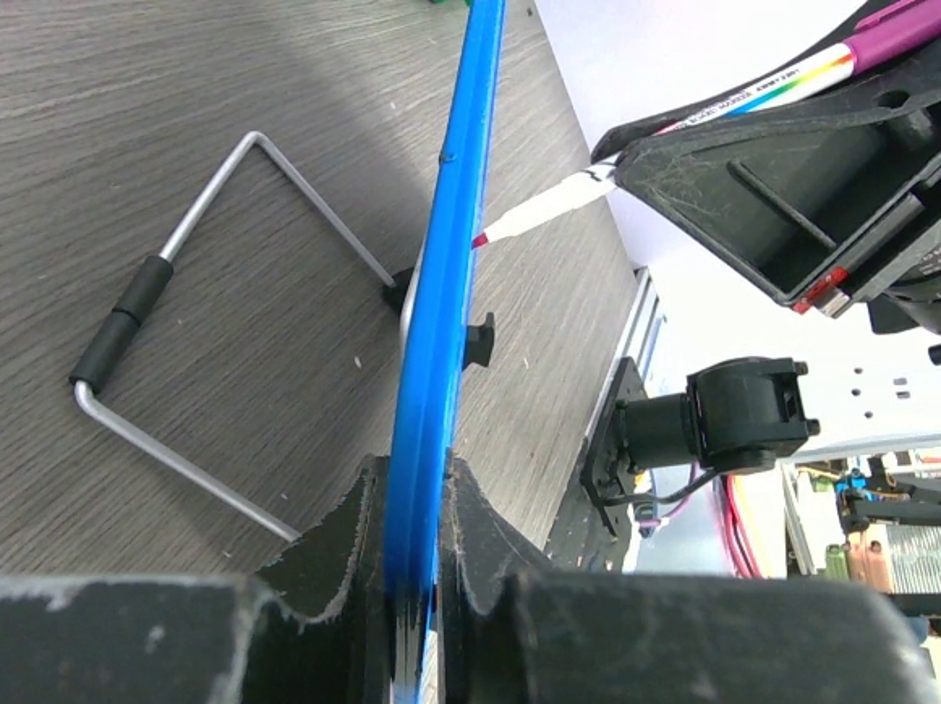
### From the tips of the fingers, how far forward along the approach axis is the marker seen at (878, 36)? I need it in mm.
about 125 mm

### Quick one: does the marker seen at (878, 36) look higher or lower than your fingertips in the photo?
higher

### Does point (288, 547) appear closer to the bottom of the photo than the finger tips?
yes

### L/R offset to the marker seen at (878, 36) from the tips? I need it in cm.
14.4 cm to the right

